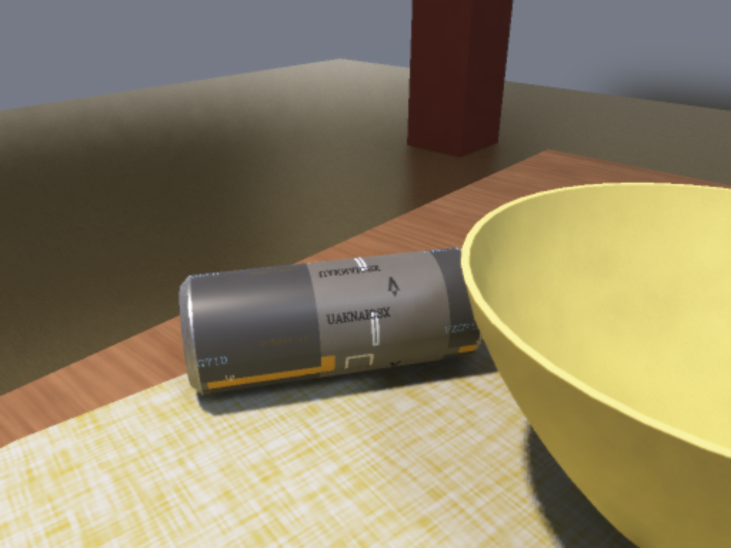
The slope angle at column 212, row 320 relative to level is 47 deg.
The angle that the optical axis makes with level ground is 27 deg.
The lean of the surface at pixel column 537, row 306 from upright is 31 deg.
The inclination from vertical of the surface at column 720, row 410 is 38 deg.
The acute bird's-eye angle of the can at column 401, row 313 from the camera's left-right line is 14 deg.
